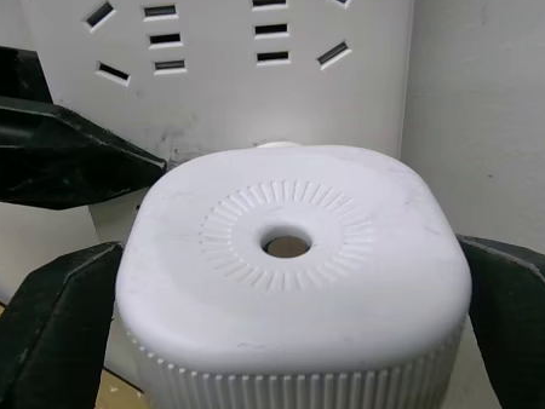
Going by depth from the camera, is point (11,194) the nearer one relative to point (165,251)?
nope
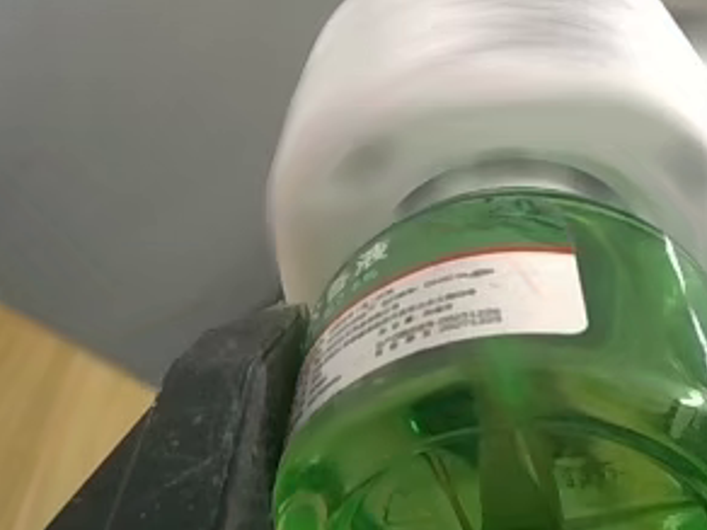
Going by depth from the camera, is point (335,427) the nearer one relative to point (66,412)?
yep
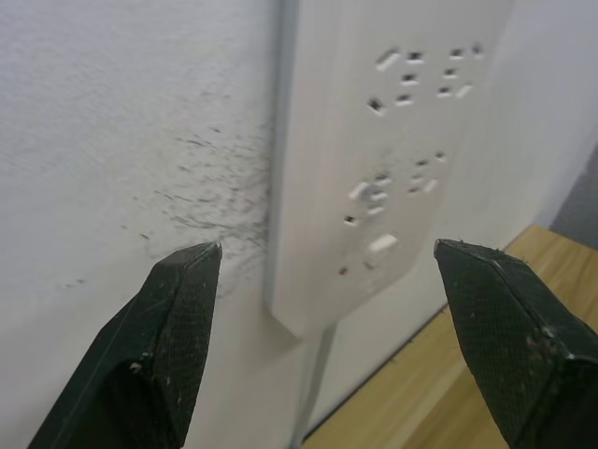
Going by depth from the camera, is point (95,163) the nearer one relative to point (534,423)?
nope
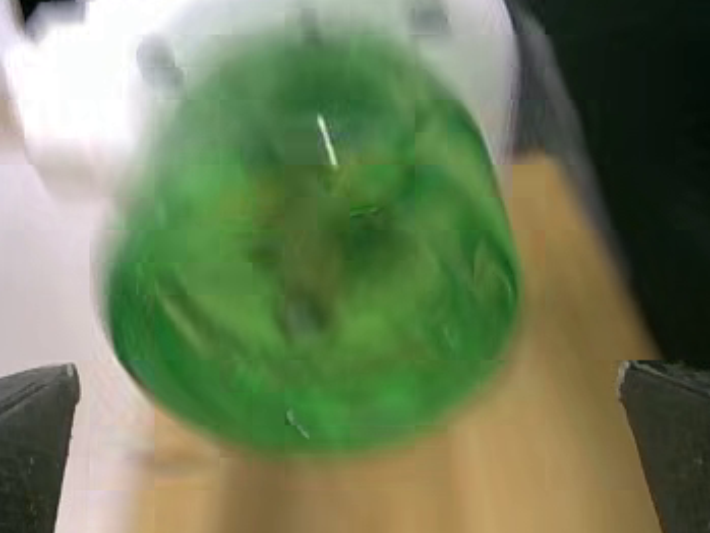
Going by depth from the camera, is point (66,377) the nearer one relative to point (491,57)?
yep
